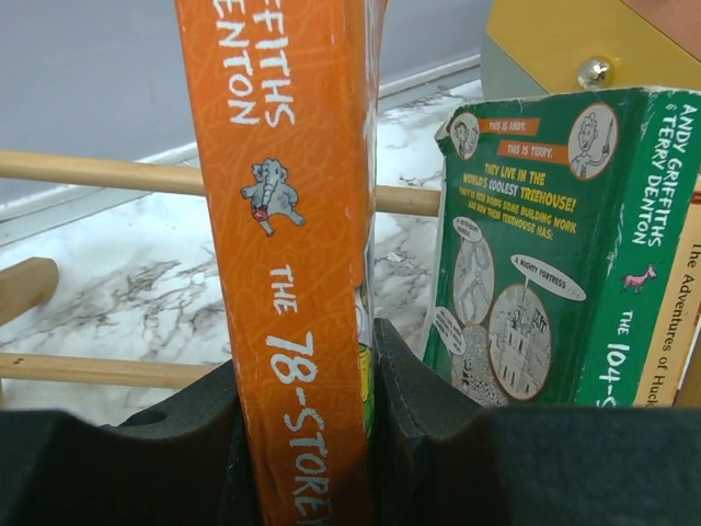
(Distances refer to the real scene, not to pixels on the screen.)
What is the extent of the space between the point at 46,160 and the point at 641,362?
0.919ft

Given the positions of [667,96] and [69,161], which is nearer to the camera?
[667,96]

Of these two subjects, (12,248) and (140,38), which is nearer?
(140,38)

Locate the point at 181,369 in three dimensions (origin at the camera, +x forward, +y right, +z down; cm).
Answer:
(28.7, -10.3, 6.5)

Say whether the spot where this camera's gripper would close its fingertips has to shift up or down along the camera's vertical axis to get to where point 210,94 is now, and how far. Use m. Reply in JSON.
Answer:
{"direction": "up", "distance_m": 0.044}

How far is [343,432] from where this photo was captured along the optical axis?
83 mm

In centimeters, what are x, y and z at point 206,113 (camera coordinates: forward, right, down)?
(6.8, -2.0, -2.1)

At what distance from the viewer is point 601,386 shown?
15.1 centimetres

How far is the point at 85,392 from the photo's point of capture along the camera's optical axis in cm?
31.3

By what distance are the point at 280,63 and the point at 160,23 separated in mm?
322

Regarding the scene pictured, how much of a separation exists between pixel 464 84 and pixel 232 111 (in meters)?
0.492

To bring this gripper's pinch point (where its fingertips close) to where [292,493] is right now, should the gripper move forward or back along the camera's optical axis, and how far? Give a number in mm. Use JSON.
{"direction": "back", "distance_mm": 61}

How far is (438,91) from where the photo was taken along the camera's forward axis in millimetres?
498

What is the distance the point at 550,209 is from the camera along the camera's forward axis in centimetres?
16.7

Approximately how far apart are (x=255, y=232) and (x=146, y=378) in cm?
24.6

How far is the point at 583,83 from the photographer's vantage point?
333 millimetres

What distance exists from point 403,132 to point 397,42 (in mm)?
86

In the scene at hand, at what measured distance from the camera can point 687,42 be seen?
276mm

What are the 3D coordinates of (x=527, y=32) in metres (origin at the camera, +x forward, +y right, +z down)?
(0.360, 0.135, -0.175)

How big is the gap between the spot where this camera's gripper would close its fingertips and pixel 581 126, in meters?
0.104

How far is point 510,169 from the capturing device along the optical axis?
7.57 inches

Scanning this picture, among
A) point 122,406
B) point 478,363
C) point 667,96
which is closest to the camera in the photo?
point 667,96

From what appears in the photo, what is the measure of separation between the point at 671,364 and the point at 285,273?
0.173m

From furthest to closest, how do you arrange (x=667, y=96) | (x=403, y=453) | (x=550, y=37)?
(x=550, y=37)
(x=667, y=96)
(x=403, y=453)

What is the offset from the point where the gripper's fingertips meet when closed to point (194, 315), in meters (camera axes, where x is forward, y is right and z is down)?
(0.198, -0.108, 0.018)

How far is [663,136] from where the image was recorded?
0.431 ft
